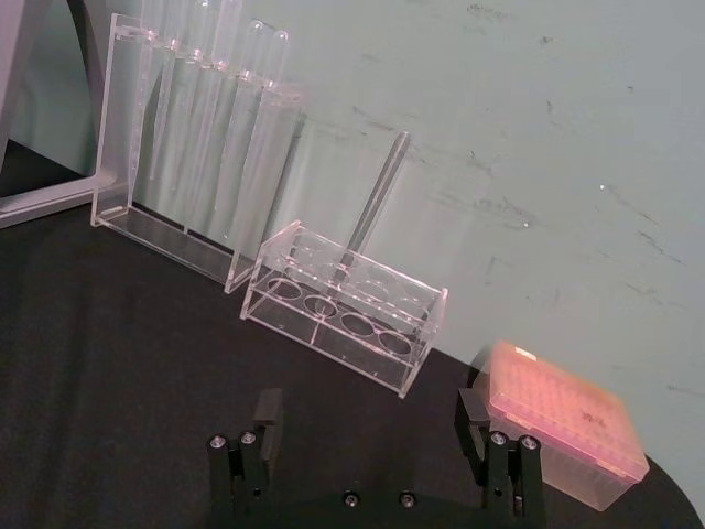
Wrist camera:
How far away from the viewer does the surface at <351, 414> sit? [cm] 32 cm.
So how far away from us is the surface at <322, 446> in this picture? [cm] 29 cm.
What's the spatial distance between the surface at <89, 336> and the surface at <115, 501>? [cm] 12 cm.
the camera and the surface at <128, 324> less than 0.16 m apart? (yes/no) No.
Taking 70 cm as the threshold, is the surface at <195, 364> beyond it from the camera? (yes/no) No.
